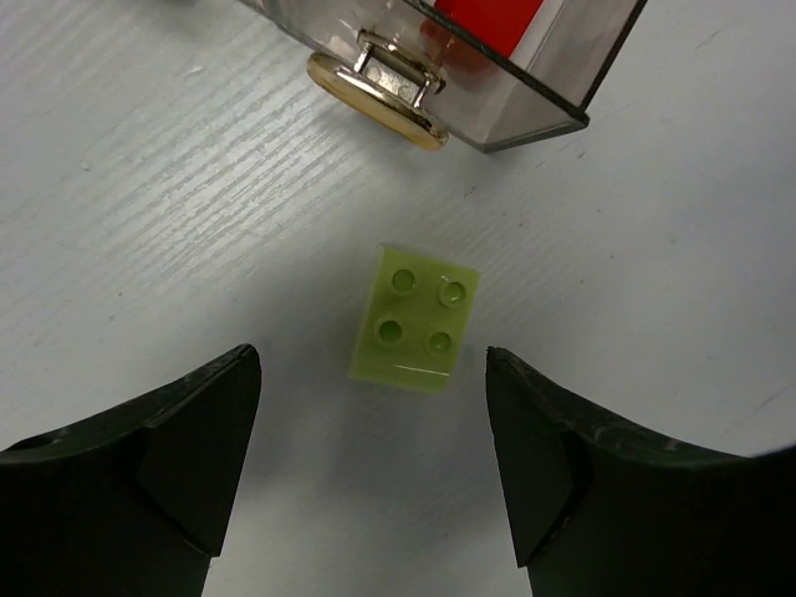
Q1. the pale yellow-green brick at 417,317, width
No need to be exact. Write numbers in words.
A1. Three centimetres.

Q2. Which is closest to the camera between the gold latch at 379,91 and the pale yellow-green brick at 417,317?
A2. The gold latch.

